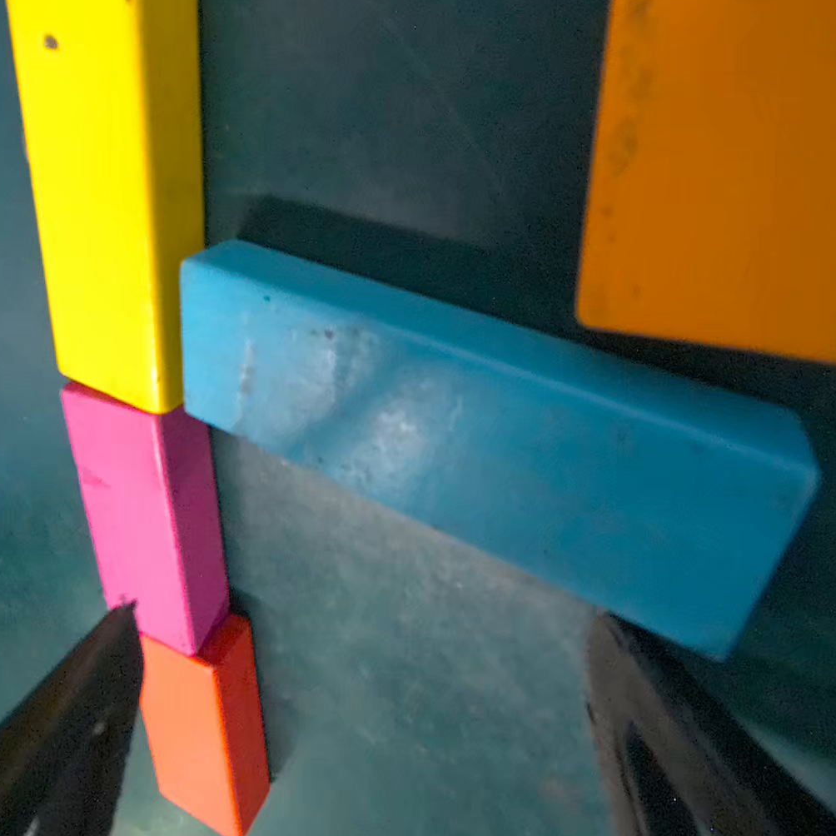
sideways + vertical offset from gripper axis to the teal block located at (495, 445)
Give it in metres.

Slide 0.020 m to the right and 0.040 m up.

Where is the yellow stem located at (105, 117) left-right relative to the gripper fingers, and how far? Give it in metres.

My estimate is 0.041 m to the left.

What's the straight-line gap from fingertip to the orange block located at (781, 98)? Give it in metres.

approx 0.093 m

Depth to the teal block located at (495, 445), please. Give it in metres.

Depth: 0.078 m.

if the hand moves 0.016 m straight ahead, does it still fall short of the yellow stem located at (105, 117)
True or false?

true

